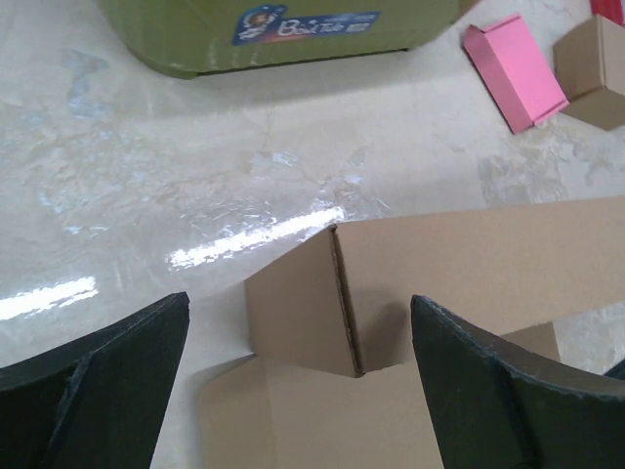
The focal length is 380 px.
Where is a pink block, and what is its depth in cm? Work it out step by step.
Pixel: (504, 53)
Endpoints: (490, 26), (542, 121)
Size in the image = sqrt((542 - 490)**2 + (121 - 26)**2) = 108 px
Actual size ~ 12.8 cm
Distance from the camera = focal length * actual size / size in the image = 380 * 12.8 / 108 = 45.0 cm
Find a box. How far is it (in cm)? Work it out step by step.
Pixel: (589, 56)
Endpoints: (589, 20), (589, 123)
Size in the image = 123 - 20 = 103 px
Actual size ~ 12.9 cm
Distance from the camera = focal length * actual size / size in the image = 380 * 12.9 / 103 = 47.6 cm
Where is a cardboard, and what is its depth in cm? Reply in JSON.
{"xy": [513, 269], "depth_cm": 18.3}
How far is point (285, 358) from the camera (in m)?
0.228
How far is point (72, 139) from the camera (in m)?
0.284
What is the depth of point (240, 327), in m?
0.309
